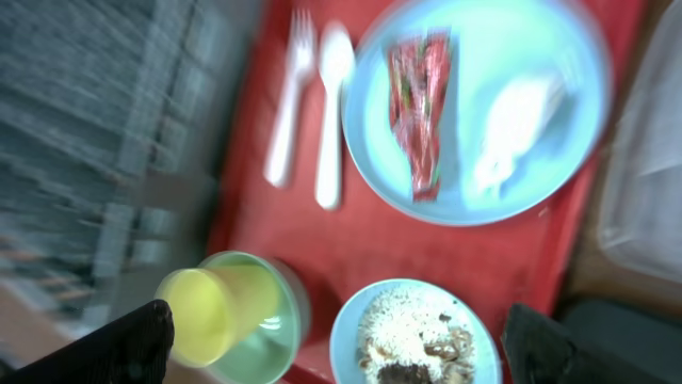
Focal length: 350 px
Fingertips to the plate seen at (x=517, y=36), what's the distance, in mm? ~261 millimeters
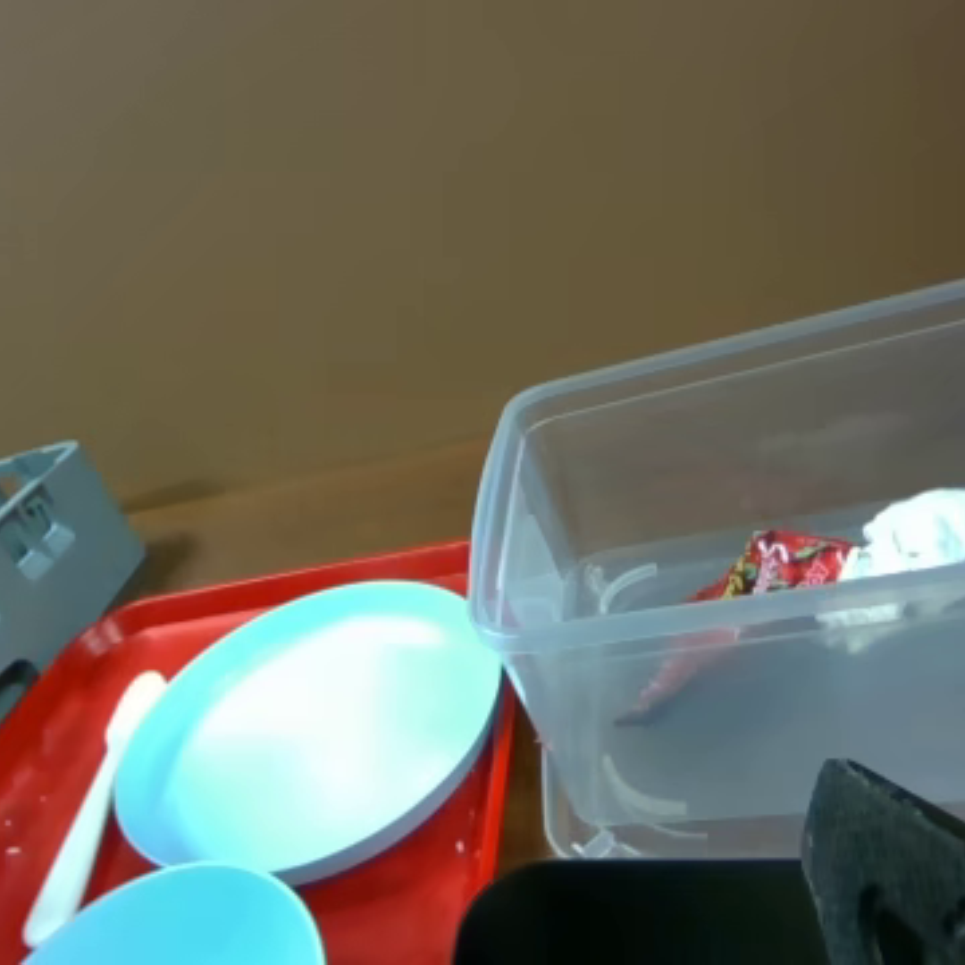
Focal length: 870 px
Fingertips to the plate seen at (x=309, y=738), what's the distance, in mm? ~316 millimeters
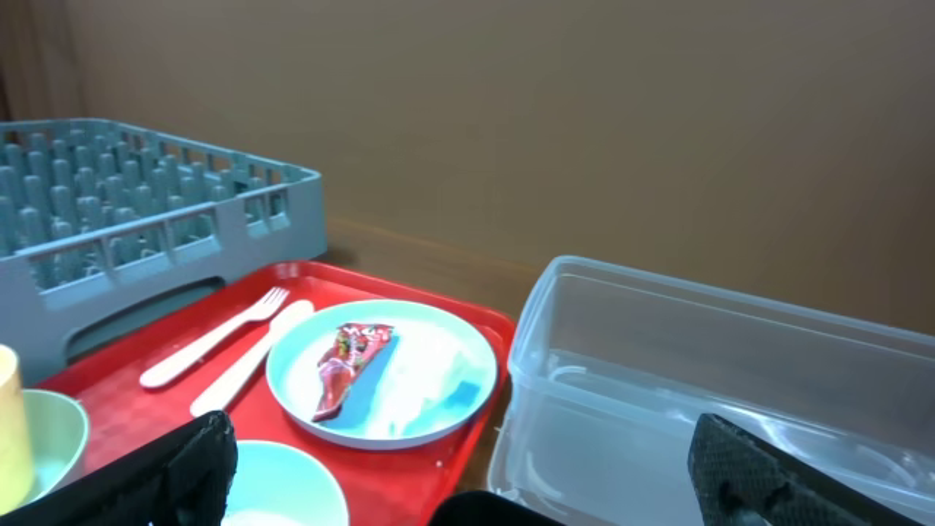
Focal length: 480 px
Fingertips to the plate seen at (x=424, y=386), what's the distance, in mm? ~303 millimeters
